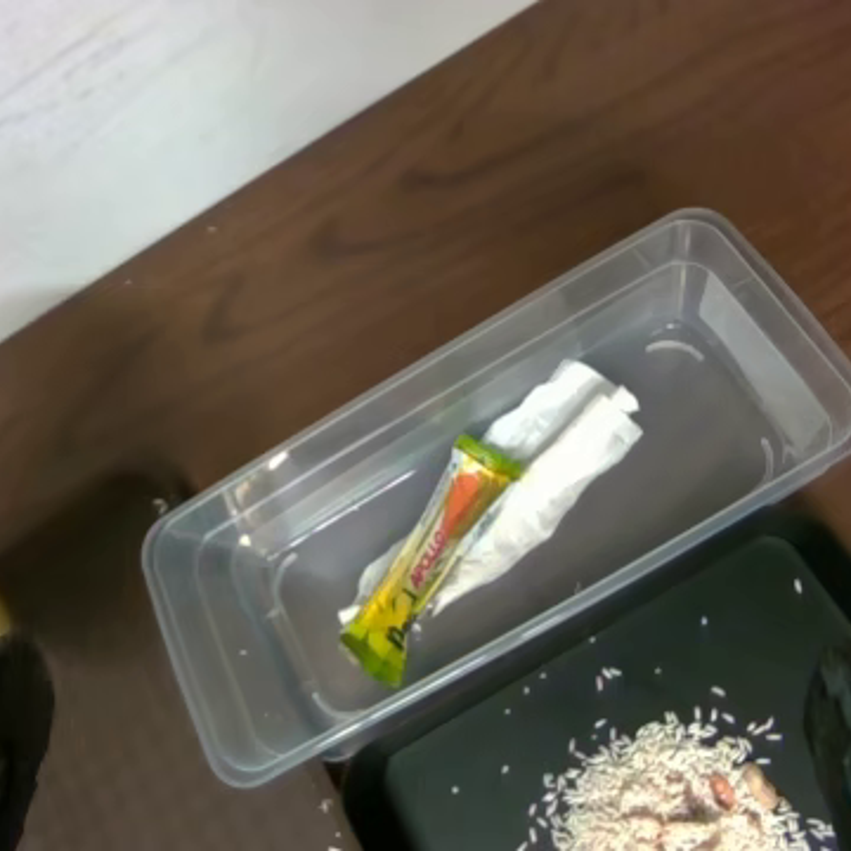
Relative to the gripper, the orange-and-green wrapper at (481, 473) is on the right.
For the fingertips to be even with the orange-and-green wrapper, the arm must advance 30.1 centimetres.
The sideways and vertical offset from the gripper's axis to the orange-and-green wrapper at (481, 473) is 3.2 centimetres right and 13.1 centimetres down.
